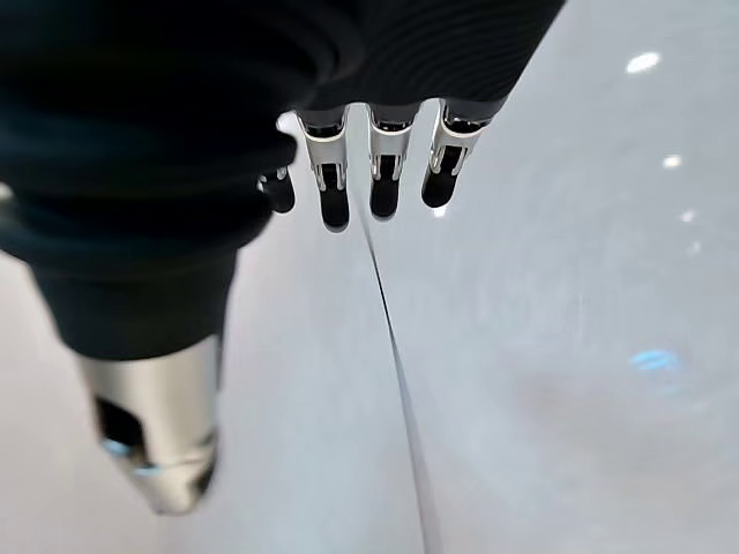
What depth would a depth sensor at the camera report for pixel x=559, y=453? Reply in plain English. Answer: The camera is 17.9 inches from pixel x=559, y=453.
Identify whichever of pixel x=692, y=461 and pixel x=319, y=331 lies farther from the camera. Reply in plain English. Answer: I'd go with pixel x=319, y=331.
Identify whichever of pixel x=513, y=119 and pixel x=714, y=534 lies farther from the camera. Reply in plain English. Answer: I'd go with pixel x=513, y=119.
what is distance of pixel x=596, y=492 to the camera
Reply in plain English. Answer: It's 16.6 inches away.
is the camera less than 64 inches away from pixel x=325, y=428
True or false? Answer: True.
